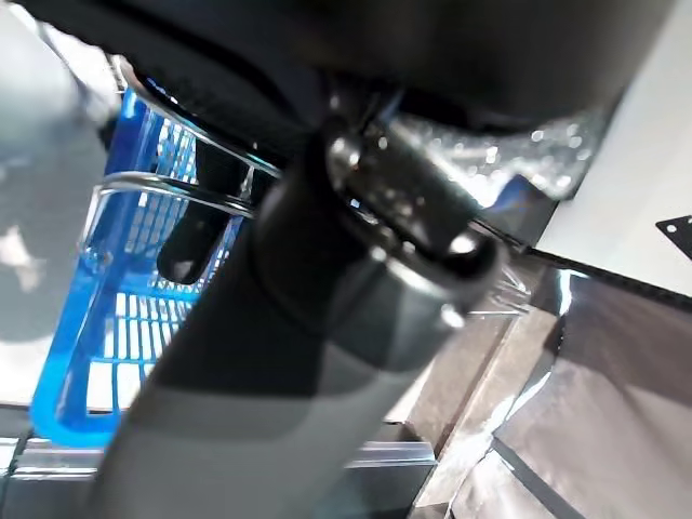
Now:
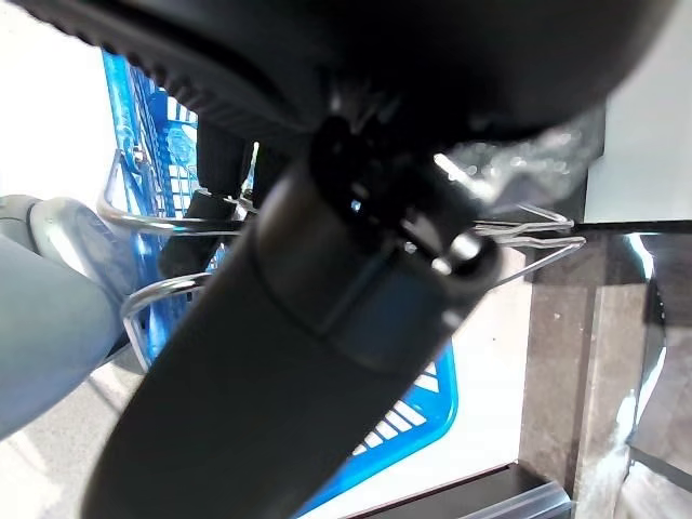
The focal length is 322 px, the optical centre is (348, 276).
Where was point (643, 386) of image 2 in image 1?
[522, 394]
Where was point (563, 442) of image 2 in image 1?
[446, 416]
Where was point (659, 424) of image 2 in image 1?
[521, 426]
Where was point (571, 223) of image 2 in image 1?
[524, 246]
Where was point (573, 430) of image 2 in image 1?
[457, 408]
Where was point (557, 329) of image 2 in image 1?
[478, 327]
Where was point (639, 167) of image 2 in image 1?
[593, 218]
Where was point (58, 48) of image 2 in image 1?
out of view
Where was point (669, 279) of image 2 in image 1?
[575, 319]
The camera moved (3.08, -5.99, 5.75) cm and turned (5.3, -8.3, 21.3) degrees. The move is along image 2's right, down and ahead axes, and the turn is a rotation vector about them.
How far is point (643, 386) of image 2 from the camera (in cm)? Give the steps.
Same point in image 1: (522, 394)
Lens distortion: small
Corrected for the turn = (522, 394) rotated by (-5.3, 8.3, -21.3) degrees = (637, 351)
Parallax in y = 351 − 386 = -35 px
Pixels from centre = 351 − 276 = 75 px
Depth = (focal length × move down − pixels from centre × move ahead) ÷ parallax = (322 × (-5.99) − 75 × 5.75) ÷ (-35) = (-1928.78 − 431.25) ÷ (-35) = -2360.03 ÷ (-35) = 67.4 cm
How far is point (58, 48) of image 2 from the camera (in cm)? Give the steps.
Same point in image 1: out of view, so can't triangulate
Depth by eye ≈ 36.6 cm
